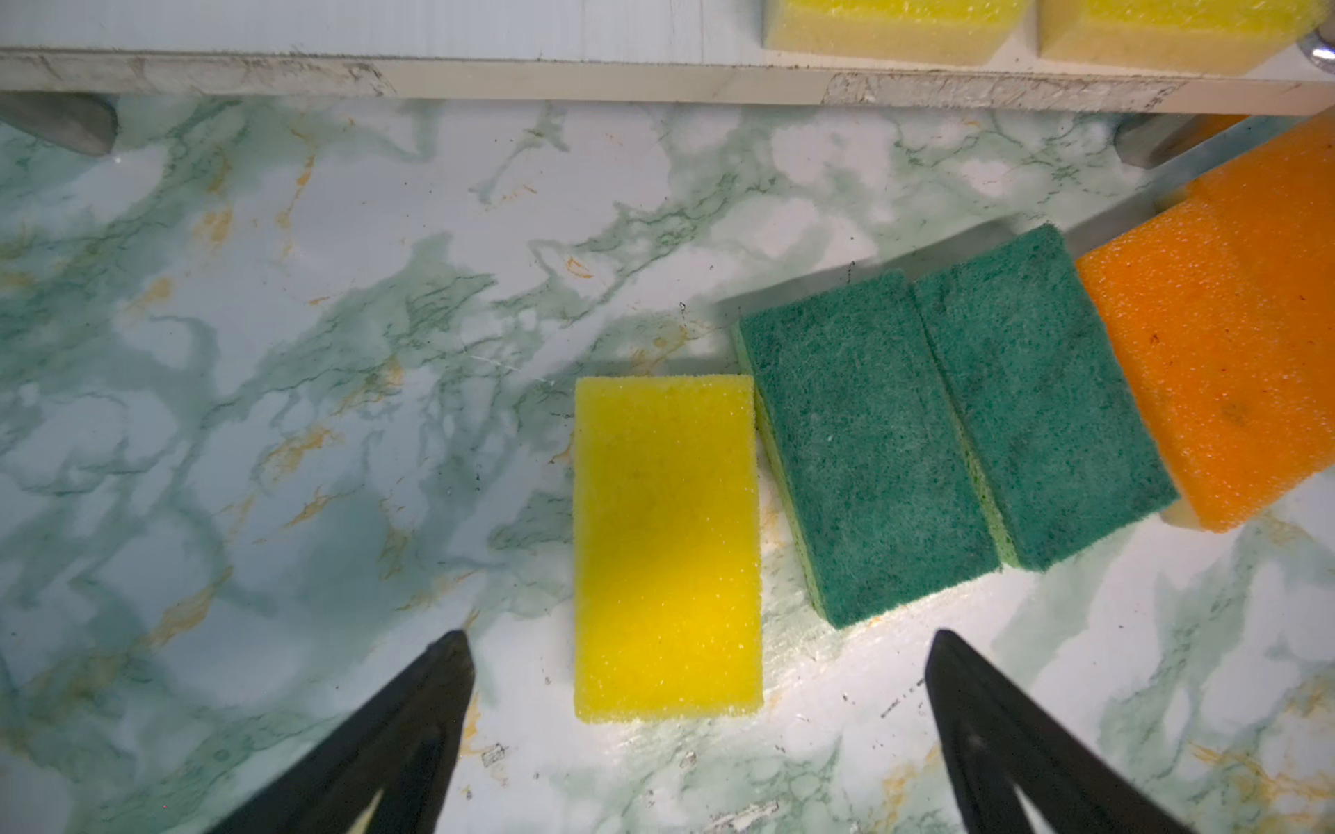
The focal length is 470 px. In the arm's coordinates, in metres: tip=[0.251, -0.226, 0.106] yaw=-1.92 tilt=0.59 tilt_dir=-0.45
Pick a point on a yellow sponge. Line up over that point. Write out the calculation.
Yellow sponge: at (665, 432)
Spot straight below the gripper: (676, 564)
Gap right in the image ≈ -0.005 m
Gap up in the image ≈ 0.045 m
Image right, in the arm's axes = (cos(yaw), sin(yaw)) = (cos(-1.92), sin(-1.92)) = (-0.342, -0.940)
Image up, in the arm's axes = (-sin(yaw), cos(yaw)) = (0.940, -0.342)
Move = gap right * image right + gap up * image up = -0.005 * (-0.342, -0.940) + 0.045 * (0.940, -0.342) = (0.044, -0.011) m
New position = tip + move = (0.251, -0.226) + (0.044, -0.011) = (0.295, -0.237) m
Distance to move = sqrt(0.044^2 + (-0.011)^2) = 0.045 m
Lined up before moving (within 0.02 m)? 0.045 >= 0.02, so no
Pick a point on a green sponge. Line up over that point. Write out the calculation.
Green sponge: at (1073, 476)
Spot straight below the gripper: (676, 564)
Gap right in the image ≈ 0.155 m
Gap up in the image ≈ 0.029 m
Image right, in the arm's axes = (cos(yaw), sin(yaw)) = (cos(-1.92), sin(-1.92)) = (-0.342, -0.940)
Image up, in the arm's axes = (-sin(yaw), cos(yaw)) = (0.940, -0.342)
Move = gap right * image right + gap up * image up = 0.155 * (-0.342, -0.940) + 0.029 * (0.940, -0.342) = (-0.026, -0.156) m
New position = tip + move = (0.251, -0.226) + (-0.026, -0.156) = (0.225, -0.382) m
Distance to move = sqrt((-0.026)^2 + (-0.156)^2) = 0.158 m
Lined up before moving (within 0.02 m)? 0.158 >= 0.02, so no
